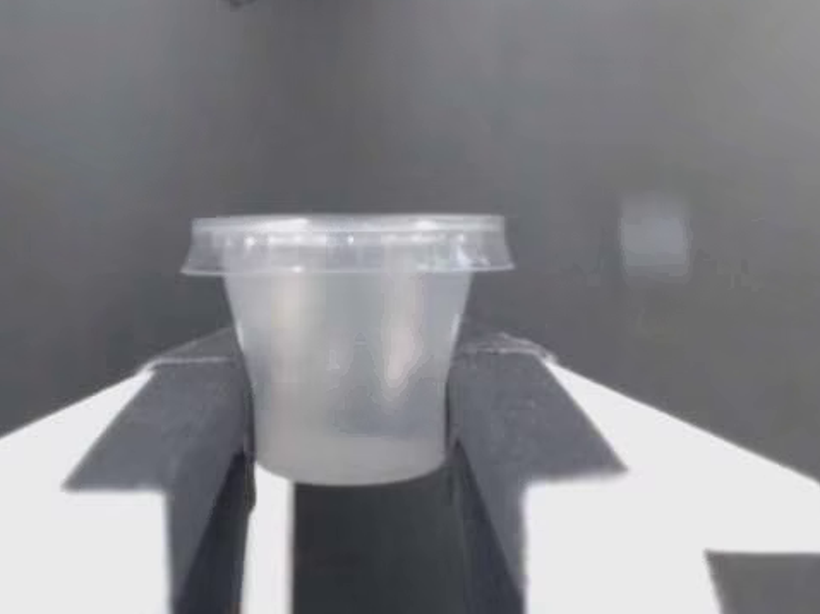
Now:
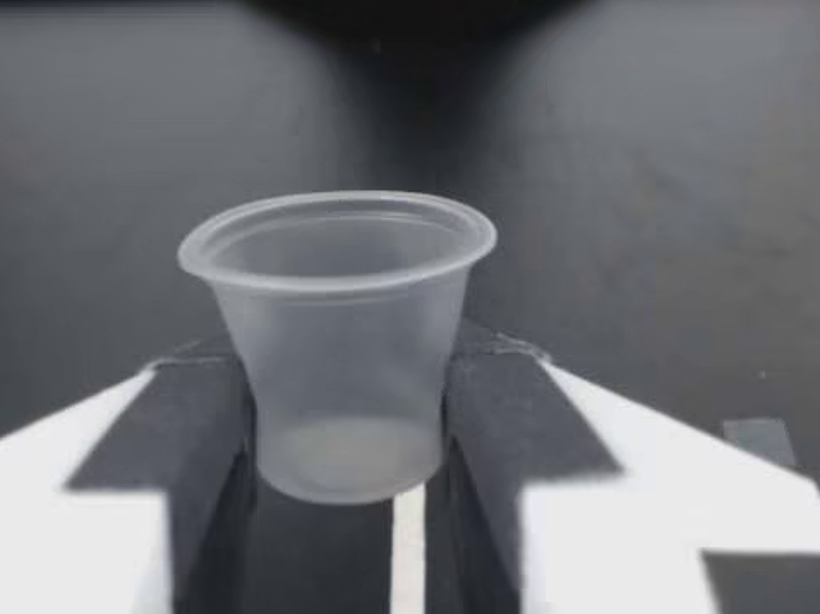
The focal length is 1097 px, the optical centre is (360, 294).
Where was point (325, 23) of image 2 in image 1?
out of view
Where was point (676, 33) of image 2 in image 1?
out of view
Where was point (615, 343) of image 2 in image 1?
[507, 131]
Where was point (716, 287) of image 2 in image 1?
[618, 76]
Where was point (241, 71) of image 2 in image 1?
out of view
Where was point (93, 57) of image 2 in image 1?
out of view
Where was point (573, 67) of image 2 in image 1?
out of view
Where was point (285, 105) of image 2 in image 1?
out of view
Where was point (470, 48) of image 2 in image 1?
out of view
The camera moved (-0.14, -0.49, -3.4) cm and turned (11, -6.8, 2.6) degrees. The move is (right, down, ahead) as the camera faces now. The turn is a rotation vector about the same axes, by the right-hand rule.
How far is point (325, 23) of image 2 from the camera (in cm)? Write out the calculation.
Same point in image 1: out of view, so can't triangulate
Depth ≈ 52.3 cm
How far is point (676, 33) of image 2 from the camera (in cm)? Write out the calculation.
Same point in image 1: out of view, so can't triangulate
Depth ≈ 49.2 cm
